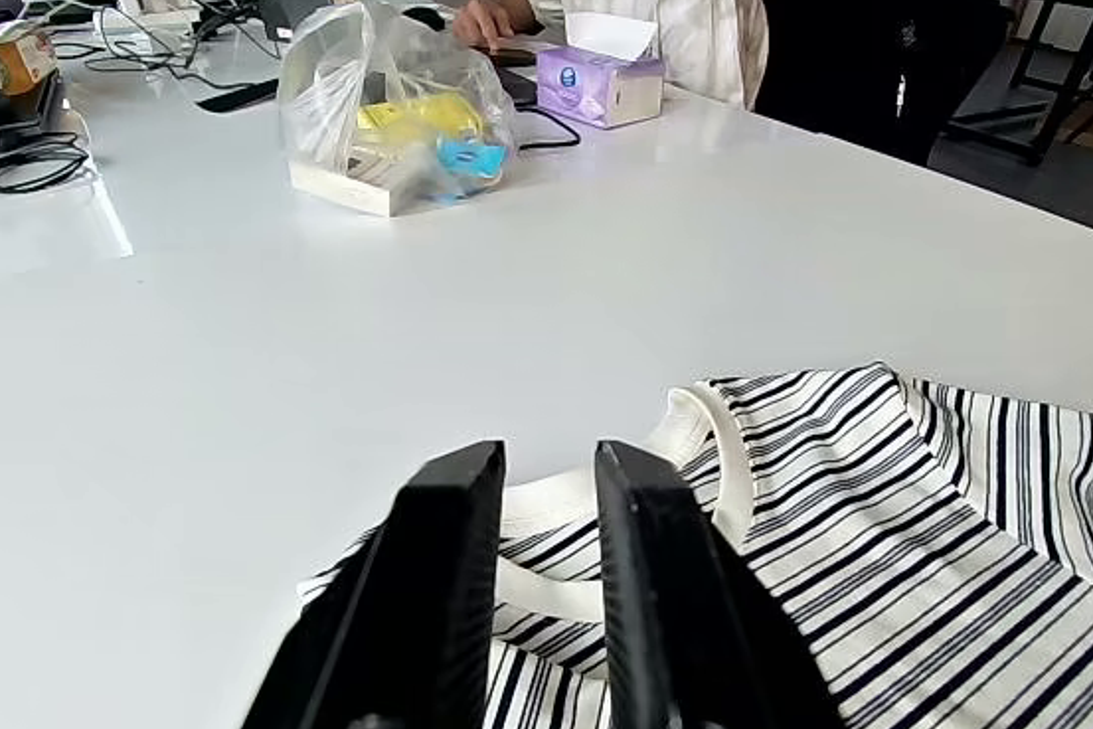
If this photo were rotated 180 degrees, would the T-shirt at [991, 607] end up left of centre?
Yes
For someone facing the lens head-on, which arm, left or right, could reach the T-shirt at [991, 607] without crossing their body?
Left
